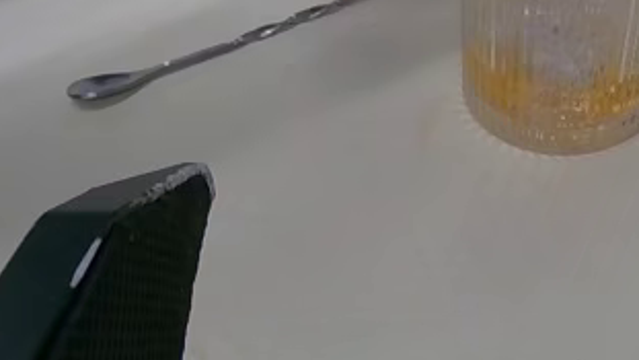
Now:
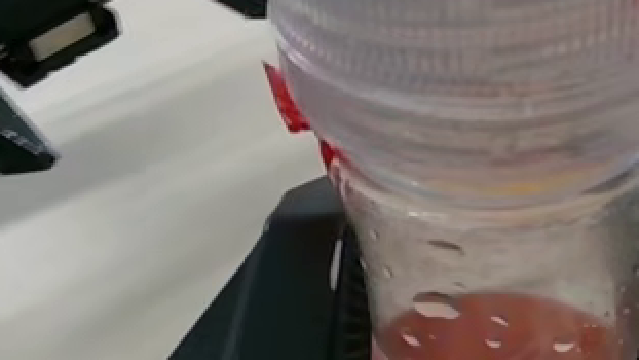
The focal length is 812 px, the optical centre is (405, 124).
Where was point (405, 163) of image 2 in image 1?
out of view
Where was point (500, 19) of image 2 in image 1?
out of view
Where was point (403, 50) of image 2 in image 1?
out of view
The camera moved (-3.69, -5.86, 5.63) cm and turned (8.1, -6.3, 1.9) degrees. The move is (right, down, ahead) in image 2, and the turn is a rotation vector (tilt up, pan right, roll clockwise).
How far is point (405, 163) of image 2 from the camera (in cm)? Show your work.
Match in image 1: out of view, so can't triangulate
Depth ≈ 6.5 cm
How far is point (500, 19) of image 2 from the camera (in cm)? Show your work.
Match in image 1: out of view, so can't triangulate
Depth ≈ 5.6 cm
